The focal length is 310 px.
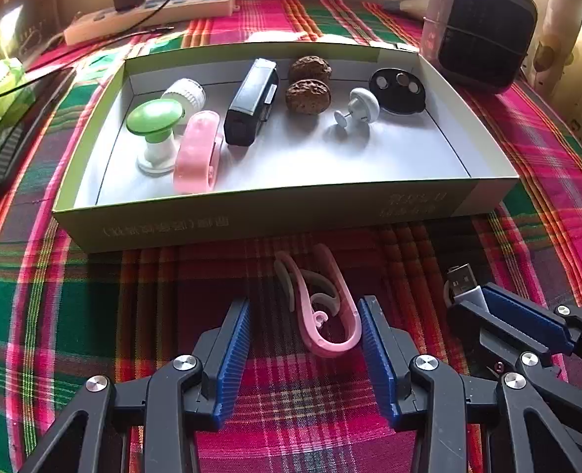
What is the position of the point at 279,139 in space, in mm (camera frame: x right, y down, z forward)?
(-7, -60, 183)

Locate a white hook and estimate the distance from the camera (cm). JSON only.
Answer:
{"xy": [357, 110], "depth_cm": 18.6}

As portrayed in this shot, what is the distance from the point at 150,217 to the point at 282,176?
0.256 ft

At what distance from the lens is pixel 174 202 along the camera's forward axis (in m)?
0.112

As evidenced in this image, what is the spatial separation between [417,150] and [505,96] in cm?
21.9

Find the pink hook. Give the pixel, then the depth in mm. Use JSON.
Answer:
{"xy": [322, 304], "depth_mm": 128}

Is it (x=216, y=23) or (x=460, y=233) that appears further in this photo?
(x=216, y=23)

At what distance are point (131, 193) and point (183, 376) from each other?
0.117 metres

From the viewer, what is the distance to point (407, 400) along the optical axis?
6.9 cm

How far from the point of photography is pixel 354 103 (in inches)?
7.25

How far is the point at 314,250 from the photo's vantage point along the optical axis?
0.467ft

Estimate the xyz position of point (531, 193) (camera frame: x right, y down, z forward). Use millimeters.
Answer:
(189, -33, 183)

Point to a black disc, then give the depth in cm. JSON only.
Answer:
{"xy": [396, 88], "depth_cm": 20.1}

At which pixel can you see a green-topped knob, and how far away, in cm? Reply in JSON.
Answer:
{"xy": [156, 123], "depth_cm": 14.0}

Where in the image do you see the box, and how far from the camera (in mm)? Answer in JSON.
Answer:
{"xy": [280, 217], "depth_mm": 133}

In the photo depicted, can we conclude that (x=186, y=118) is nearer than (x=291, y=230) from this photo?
No

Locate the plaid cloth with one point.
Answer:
(32, 311)

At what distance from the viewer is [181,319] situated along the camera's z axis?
0.405 feet

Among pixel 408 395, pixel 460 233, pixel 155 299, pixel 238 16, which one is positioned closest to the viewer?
pixel 408 395

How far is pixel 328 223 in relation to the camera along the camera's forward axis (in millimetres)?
143

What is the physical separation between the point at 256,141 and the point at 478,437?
20.4 centimetres

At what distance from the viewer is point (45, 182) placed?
15.7 cm

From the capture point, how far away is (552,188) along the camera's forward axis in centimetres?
19.1
